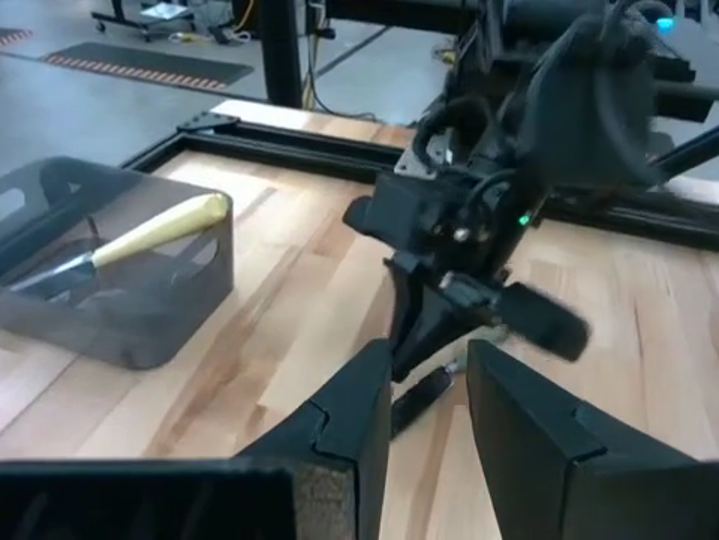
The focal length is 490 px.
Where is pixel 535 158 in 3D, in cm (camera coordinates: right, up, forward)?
(8.5, 5.4, 22.9)

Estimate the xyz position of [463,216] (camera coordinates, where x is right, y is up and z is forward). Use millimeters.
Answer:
(56, 28, 258)

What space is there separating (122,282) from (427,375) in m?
0.236

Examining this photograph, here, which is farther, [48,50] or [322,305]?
[48,50]

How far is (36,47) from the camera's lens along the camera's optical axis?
3.728 meters

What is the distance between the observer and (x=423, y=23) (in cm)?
84.9

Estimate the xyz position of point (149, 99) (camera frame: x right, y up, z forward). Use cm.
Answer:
(-130.6, 105.9, 309.0)

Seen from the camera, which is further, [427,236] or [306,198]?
[306,198]

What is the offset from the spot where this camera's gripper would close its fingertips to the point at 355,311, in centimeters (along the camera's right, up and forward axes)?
(-1.9, -1.5, 30.3)

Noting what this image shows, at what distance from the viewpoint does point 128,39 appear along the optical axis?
4.031 metres

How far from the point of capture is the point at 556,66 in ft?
0.710

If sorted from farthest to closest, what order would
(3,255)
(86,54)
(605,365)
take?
(86,54), (3,255), (605,365)

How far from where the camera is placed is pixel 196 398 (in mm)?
340

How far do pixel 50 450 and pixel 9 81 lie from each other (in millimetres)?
3800

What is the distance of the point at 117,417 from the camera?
0.328 metres

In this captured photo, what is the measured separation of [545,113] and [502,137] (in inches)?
2.67

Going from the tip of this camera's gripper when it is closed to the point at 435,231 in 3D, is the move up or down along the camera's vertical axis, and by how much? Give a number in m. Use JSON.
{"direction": "up", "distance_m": 0.041}

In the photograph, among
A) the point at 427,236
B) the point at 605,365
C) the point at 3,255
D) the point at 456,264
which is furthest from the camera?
the point at 3,255

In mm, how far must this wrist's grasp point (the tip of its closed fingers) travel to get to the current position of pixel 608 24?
194

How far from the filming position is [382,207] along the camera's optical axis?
284mm

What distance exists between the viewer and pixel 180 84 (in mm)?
3308

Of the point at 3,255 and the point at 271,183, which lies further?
the point at 271,183

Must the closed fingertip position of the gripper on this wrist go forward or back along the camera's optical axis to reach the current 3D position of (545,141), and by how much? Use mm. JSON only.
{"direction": "forward", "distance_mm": 114}

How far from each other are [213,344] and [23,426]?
127mm

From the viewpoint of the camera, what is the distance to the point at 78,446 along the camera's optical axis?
0.311 m

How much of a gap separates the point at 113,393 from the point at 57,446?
0.044m

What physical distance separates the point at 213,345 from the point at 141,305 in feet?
0.220
